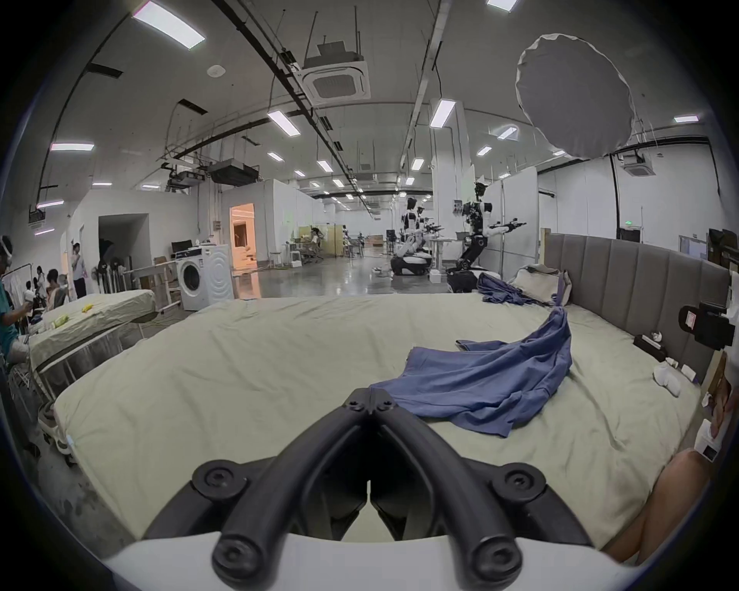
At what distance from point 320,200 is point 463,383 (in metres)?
7.946

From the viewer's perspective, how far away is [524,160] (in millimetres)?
5858

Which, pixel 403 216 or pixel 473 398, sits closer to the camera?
pixel 473 398

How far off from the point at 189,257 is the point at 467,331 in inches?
121.85

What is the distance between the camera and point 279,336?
0.668 meters

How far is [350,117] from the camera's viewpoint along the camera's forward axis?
17.800ft

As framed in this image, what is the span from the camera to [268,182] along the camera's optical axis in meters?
6.030

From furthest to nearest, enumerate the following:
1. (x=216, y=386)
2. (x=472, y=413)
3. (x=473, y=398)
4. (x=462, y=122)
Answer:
(x=462, y=122) > (x=216, y=386) > (x=473, y=398) > (x=472, y=413)

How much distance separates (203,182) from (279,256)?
13.231ft

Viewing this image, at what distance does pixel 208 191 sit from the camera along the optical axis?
217.26 inches

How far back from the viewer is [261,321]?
2.638ft

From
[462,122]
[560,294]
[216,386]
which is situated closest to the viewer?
[216,386]

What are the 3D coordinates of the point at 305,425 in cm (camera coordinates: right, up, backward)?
(-10.8, -21.9, -31.8)

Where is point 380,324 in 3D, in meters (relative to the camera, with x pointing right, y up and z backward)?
(0.036, -0.098, -0.751)

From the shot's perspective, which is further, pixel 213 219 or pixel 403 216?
pixel 213 219

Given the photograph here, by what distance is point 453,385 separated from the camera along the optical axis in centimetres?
39.1

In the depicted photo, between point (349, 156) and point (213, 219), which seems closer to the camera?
point (213, 219)

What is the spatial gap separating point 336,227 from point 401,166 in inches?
128.43

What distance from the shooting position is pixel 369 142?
21.683 ft

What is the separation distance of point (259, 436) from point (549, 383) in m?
0.530

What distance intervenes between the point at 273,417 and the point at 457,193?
21.710ft

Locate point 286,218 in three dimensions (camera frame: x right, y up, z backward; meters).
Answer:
(-2.754, 2.575, -6.591)

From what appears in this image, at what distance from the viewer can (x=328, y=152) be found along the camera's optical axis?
6.493m
